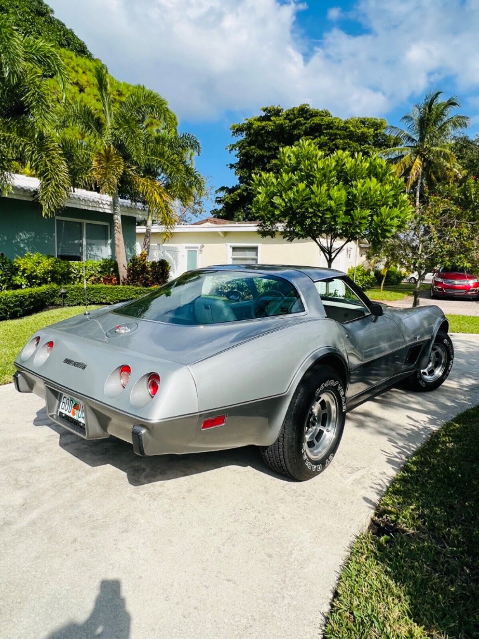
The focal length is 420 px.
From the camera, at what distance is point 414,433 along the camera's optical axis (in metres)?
3.87

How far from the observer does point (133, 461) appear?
10.3 ft

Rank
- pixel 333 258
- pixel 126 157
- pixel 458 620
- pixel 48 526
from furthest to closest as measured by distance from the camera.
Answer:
pixel 126 157 > pixel 333 258 > pixel 48 526 > pixel 458 620

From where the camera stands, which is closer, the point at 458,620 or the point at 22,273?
the point at 458,620

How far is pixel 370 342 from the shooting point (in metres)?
3.73

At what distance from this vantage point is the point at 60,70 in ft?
33.6

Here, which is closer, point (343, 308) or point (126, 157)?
point (343, 308)

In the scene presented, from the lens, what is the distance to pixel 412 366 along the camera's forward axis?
4551mm

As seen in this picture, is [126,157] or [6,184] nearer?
[6,184]

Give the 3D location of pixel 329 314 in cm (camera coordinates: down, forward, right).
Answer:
(-5, 412, 88)

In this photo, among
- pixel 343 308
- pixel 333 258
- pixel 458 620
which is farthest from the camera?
pixel 333 258

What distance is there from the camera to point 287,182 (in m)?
9.61

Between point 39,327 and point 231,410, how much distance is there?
6.58 metres

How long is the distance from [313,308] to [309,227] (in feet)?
22.8

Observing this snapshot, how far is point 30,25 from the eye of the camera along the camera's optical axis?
2259cm

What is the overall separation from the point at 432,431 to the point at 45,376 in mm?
3340

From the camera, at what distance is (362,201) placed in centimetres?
907

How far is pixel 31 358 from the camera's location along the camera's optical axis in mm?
2990

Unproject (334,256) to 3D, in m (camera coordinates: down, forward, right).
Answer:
(-1.67, 11.16, 2.52)

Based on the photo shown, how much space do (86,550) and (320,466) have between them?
1597 millimetres

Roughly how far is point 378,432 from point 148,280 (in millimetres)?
11706

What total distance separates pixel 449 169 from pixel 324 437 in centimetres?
2711

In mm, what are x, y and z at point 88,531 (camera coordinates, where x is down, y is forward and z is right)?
(1191, 2357, -848)
